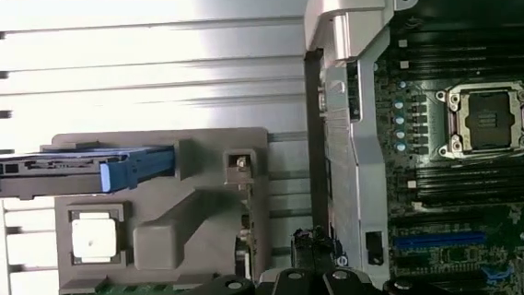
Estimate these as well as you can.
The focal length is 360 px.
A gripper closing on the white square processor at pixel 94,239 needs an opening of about 43mm.
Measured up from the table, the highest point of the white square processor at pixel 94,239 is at 23mm.
